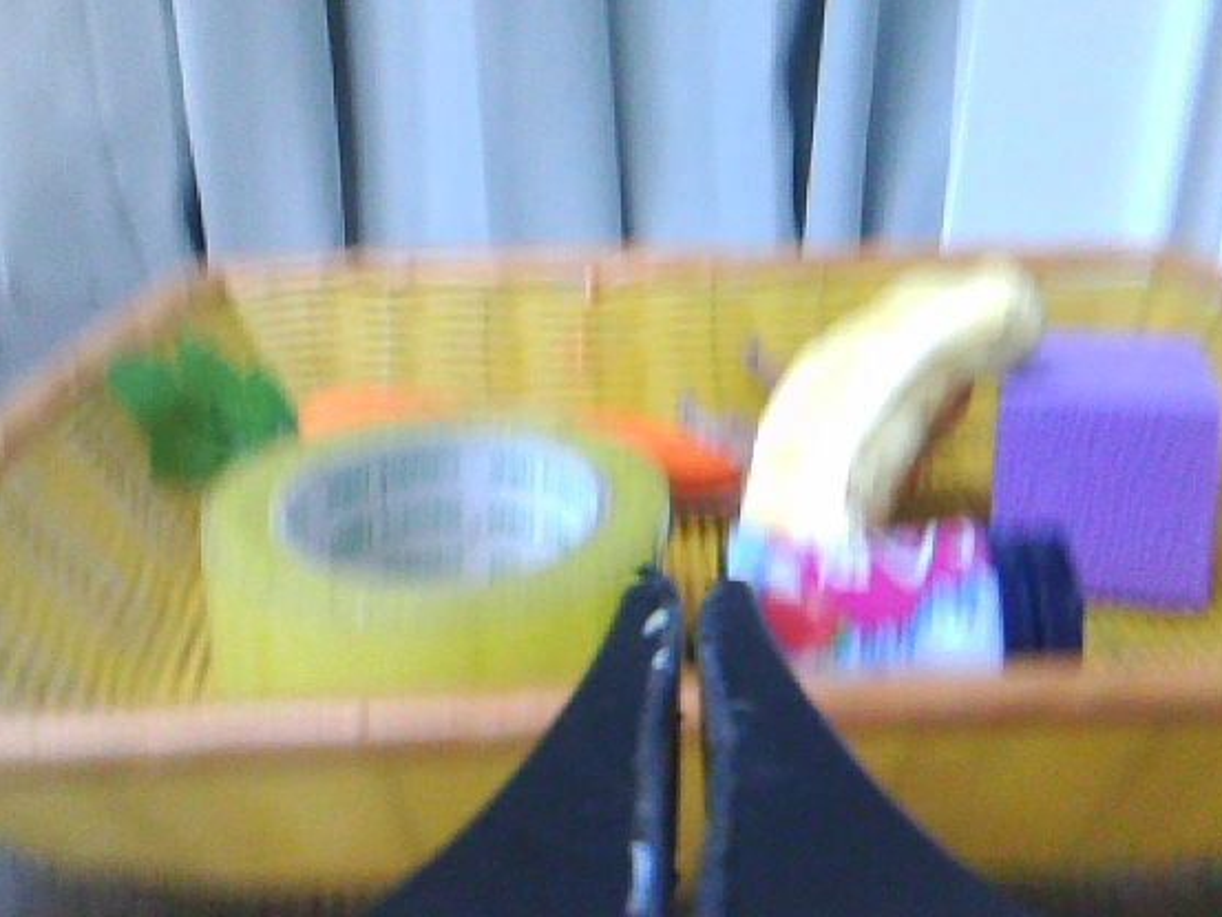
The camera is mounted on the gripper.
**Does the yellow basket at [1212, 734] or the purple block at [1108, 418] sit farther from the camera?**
the purple block

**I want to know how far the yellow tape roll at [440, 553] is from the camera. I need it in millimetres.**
315 mm

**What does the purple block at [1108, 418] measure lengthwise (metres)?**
0.086 m

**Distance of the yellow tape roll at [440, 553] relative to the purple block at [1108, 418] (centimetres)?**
19.4 cm

